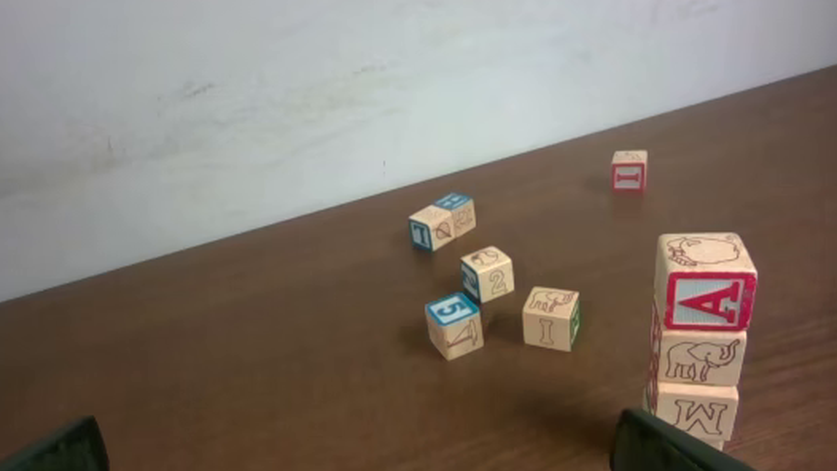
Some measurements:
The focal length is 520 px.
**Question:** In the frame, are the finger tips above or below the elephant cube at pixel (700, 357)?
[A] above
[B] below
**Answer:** B

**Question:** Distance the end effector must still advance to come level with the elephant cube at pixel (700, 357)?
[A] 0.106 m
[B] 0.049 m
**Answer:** A

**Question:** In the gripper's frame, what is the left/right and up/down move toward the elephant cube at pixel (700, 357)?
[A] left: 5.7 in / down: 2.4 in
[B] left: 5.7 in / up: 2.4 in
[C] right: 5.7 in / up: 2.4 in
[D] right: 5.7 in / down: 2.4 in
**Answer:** D

